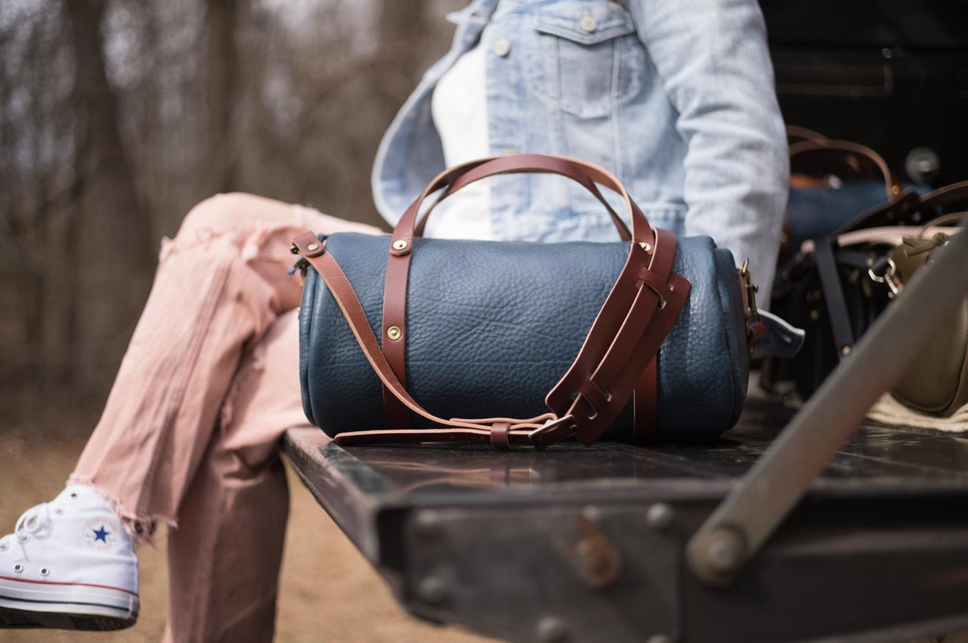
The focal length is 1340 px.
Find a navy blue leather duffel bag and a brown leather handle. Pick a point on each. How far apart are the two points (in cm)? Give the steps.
Navy blue leather duffel bag: at (522, 329), depth ≈ 80.5 cm
Brown leather handle: at (523, 165), depth ≈ 86.8 cm
Difference across the image ≈ 10.6 cm
Depth difference = 86.8 - 80.5 = 6.3 cm
Distance = √(difference across the image² + depth difference²) = √(10.6² + 6.3²) = 12.3 cm
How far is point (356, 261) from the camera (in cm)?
82.4
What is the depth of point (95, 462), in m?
0.94
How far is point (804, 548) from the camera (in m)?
0.63
